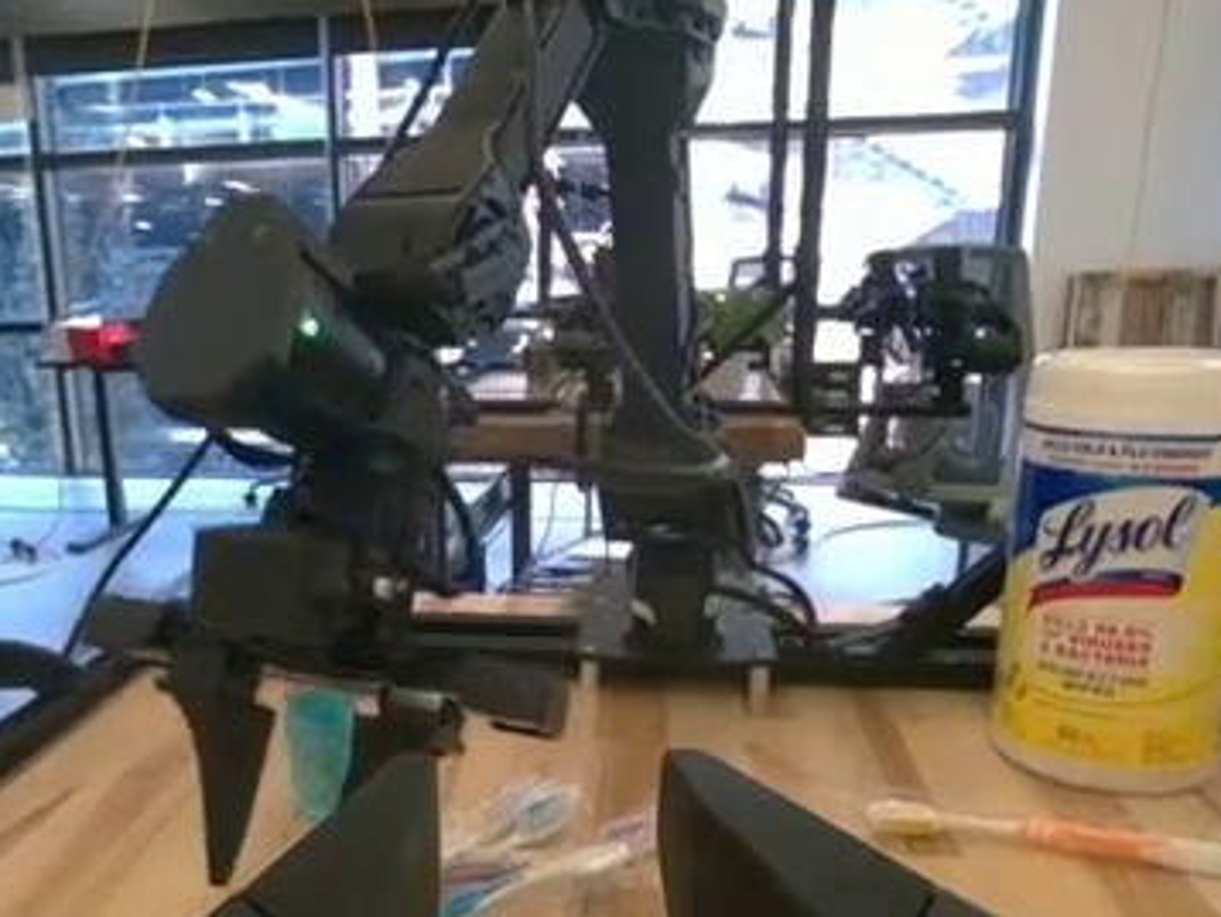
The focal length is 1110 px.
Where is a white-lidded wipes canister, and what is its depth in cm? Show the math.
Location: (1147, 419)
Opposite edges: (1103, 789), (1158, 351)
Apparent size = √((1158 − 1103)² + (789 − 351)²) = 441 px
Real size ≈ 21.4 cm
Depth = focal length × real size ÷ apparent size = 1110 × 21.4 ÷ 441 = 53.9 cm
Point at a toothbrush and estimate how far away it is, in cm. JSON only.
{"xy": [1209, 857], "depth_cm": 47.6}
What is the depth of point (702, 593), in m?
0.718
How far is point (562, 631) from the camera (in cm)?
78.2
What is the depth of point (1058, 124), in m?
4.201
